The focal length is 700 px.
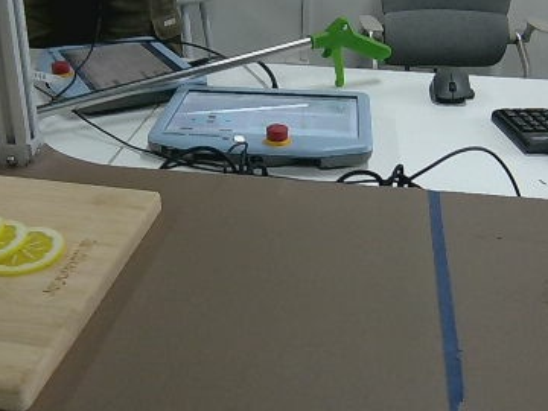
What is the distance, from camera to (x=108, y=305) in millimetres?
482

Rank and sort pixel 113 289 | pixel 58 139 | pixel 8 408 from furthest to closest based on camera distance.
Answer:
pixel 58 139 > pixel 113 289 > pixel 8 408

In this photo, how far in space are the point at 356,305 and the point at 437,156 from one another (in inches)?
20.25

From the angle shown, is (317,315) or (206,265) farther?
(206,265)

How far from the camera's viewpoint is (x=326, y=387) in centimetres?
41.7

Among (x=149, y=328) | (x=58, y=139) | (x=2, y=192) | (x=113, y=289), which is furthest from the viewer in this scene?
(x=58, y=139)

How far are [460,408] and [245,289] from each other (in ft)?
0.554

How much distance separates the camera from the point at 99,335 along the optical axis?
454mm

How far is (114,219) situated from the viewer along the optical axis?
0.548 meters

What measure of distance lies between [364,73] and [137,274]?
33.46 inches

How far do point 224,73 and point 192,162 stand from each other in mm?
328

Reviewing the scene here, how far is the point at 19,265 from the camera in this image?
1.585 feet

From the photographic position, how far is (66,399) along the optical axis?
404 millimetres

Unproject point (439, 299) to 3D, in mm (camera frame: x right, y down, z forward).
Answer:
(116, 66, 496)

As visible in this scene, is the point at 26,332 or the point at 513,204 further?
the point at 513,204

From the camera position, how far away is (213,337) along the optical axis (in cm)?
45.5

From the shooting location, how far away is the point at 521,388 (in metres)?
0.418

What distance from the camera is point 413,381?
42.3 cm

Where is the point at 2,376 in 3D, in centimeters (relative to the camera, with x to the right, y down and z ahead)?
(-14.9, 9.4, 39.3)

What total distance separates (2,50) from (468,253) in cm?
42.2

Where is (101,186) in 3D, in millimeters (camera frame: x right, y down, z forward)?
(-145, -16, 596)

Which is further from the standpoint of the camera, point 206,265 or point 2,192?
point 2,192

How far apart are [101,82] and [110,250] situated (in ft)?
2.115
